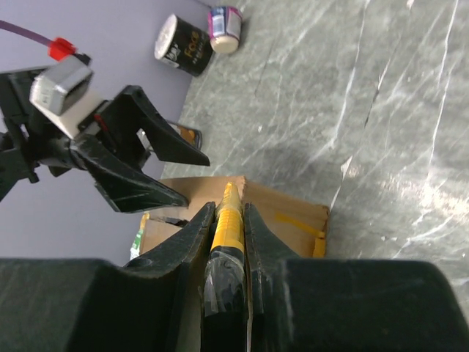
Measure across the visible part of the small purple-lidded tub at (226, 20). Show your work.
True size: about 6.3 cm
Opposite edges: (208, 29), (240, 29)
Size in pixels = 240 - 208 = 32 px
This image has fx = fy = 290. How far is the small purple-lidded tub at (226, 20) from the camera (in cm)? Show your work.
Depth = focal length * true size / size in pixels = 290 * 6.3 / 32 = 57.1 cm
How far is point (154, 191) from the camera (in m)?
0.305
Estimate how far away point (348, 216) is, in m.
0.325
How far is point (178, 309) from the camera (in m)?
0.063
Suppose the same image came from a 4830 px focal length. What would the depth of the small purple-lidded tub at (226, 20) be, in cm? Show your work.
Depth = focal length * true size / size in pixels = 4830 * 6.3 / 32 = 950.9 cm
